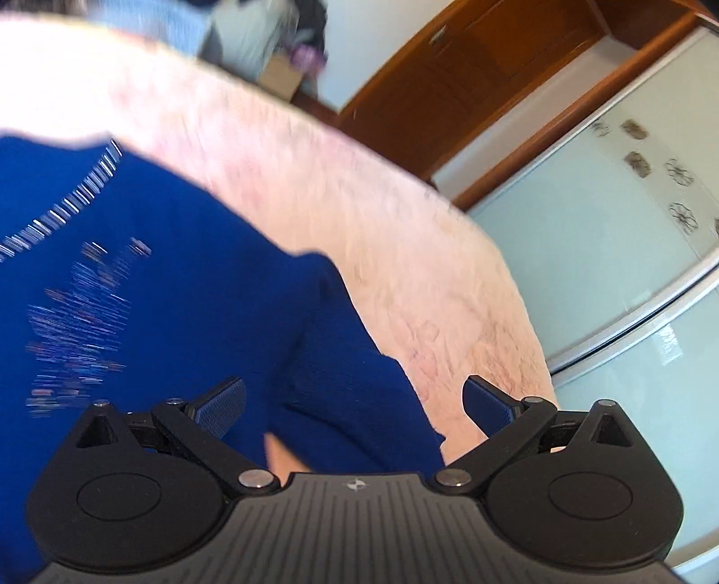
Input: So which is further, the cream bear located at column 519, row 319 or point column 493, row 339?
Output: Cream bear not found
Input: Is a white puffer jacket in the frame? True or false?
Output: False
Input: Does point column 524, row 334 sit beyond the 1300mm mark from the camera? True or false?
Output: False
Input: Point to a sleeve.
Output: column 341, row 382
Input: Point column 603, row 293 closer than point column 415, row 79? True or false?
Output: True
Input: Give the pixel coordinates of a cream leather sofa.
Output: No cream leather sofa visible
